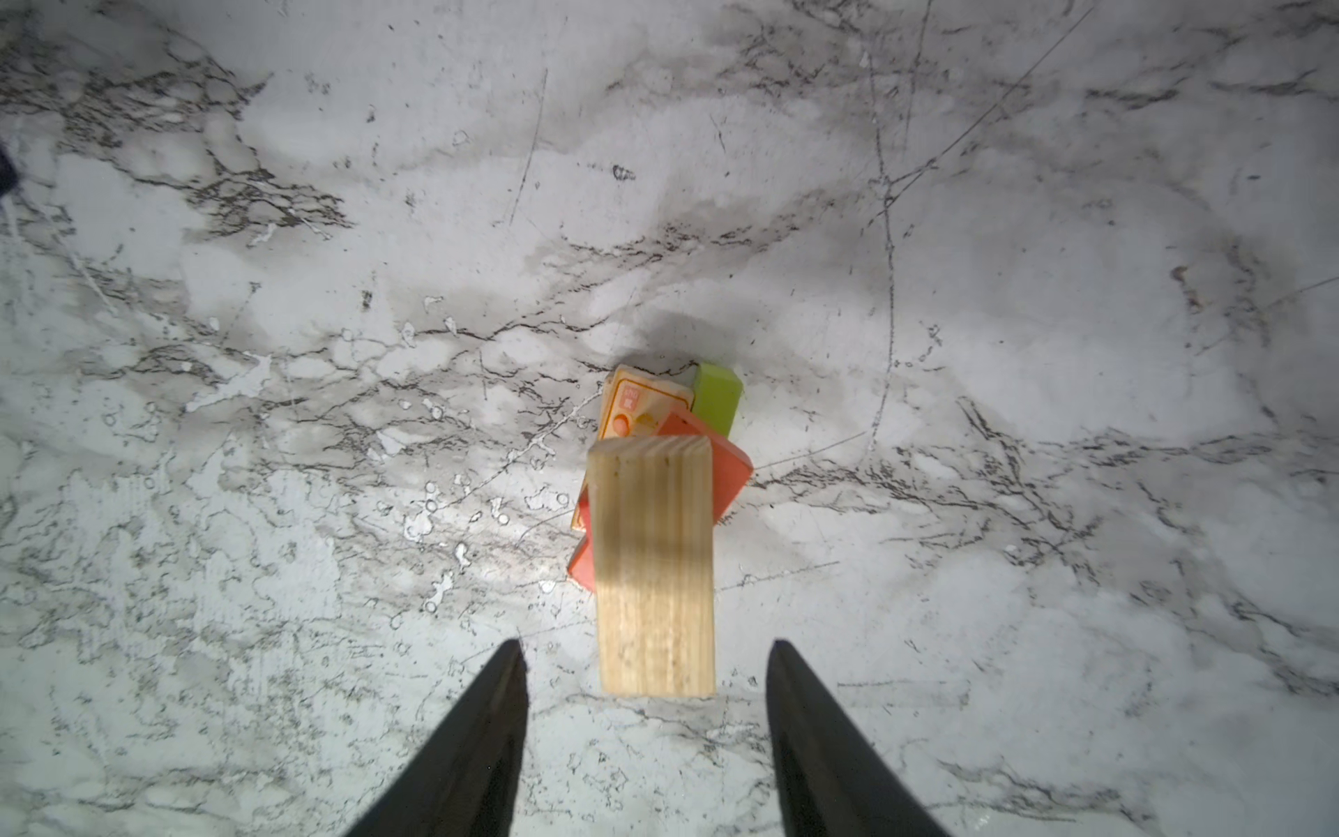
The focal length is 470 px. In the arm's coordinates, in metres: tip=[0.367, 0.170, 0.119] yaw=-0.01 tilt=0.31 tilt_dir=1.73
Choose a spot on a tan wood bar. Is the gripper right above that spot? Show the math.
Tan wood bar: pixel (653, 566)
Where the gripper would land: (649, 610)
Offset right in the picture ≈ 0.001 m
Offset up in the picture ≈ 0.011 m
Picture right, in the arm's axes = (cos(yaw), sin(yaw)) = (cos(-0.01), sin(-0.01)) = (1.000, -0.010)
Picture up, in the arm's axes = (-sin(yaw), cos(yaw)) = (0.010, 1.000)
Move = offset right * picture right + offset up * picture up = 0.001 * (1.000, -0.010) + 0.011 * (0.010, 1.000) = (0.001, 0.011) m
Goal = tip + move = (0.367, 0.170) + (0.001, 0.011) = (0.368, 0.181) m
Distance to move = sqrt(0.001^2 + 0.011^2) = 0.011 m
Lined up (within 0.02 m)? 0.011 < 0.02, so yes
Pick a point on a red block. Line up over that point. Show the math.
Red block: pixel (727, 472)
Where the gripper would land: (649, 610)
Offset right in the picture ≈ 0.022 m
Offset up in the picture ≈ 0.023 m
Picture right, in the arm's axes = (cos(yaw), sin(yaw)) = (cos(-0.01), sin(-0.01)) = (1.000, -0.010)
Picture up, in the arm's axes = (-sin(yaw), cos(yaw)) = (0.010, 1.000)
Move = offset right * picture right + offset up * picture up = 0.022 * (1.000, -0.010) + 0.023 * (0.010, 1.000) = (0.022, 0.023) m
Goal = tip + move = (0.367, 0.170) + (0.022, 0.023) = (0.389, 0.193) m
Distance to move = sqrt(0.022^2 + 0.023^2) = 0.032 m
Lined up before moving (within 0.02 m)? 0.032 >= 0.02, so no
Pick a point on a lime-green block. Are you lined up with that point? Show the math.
Lime-green block: pixel (716, 399)
Where the gripper would land: (649, 610)
Offset right in the picture ≈ 0.021 m
Offset up in the picture ≈ 0.039 m
Picture right, in the arm's axes = (cos(yaw), sin(yaw)) = (cos(-0.01), sin(-0.01)) = (1.000, -0.010)
Picture up, in the arm's axes = (-sin(yaw), cos(yaw)) = (0.010, 1.000)
Move = offset right * picture right + offset up * picture up = 0.021 * (1.000, -0.010) + 0.039 * (0.010, 1.000) = (0.021, 0.039) m
Goal = tip + move = (0.367, 0.170) + (0.021, 0.039) = (0.388, 0.209) m
Distance to move = sqrt(0.021^2 + 0.039^2) = 0.044 m
Lined up (within 0.02 m)? 0.044 >= 0.02, so no
